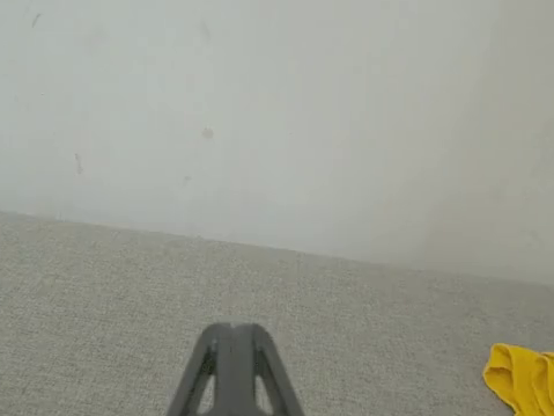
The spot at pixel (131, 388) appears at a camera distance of 26.8 cm.
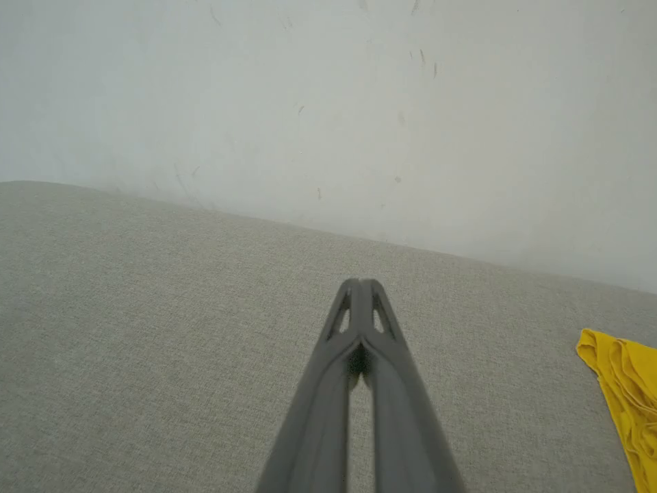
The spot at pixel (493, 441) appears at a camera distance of 21.0 cm.
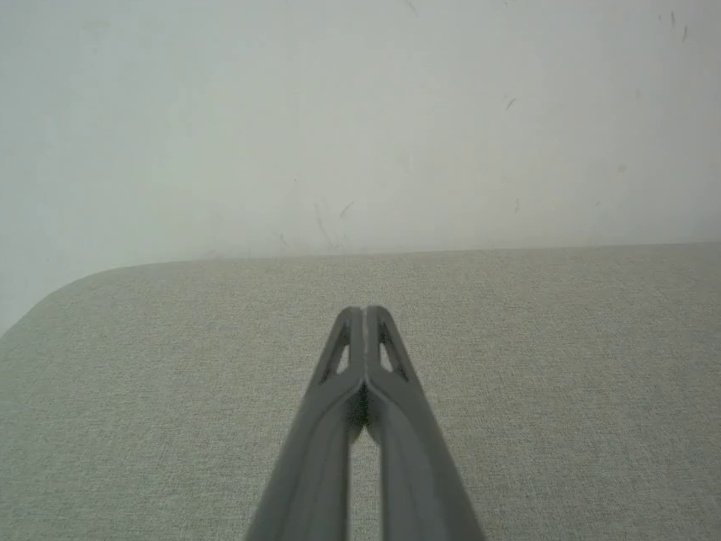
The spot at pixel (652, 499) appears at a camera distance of 20.0 cm.
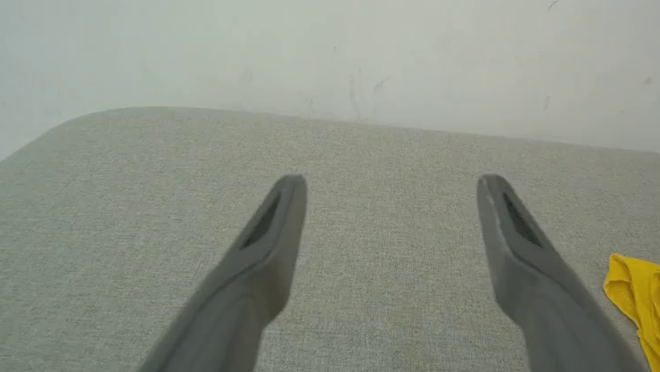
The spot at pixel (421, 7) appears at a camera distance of 51.1 cm.
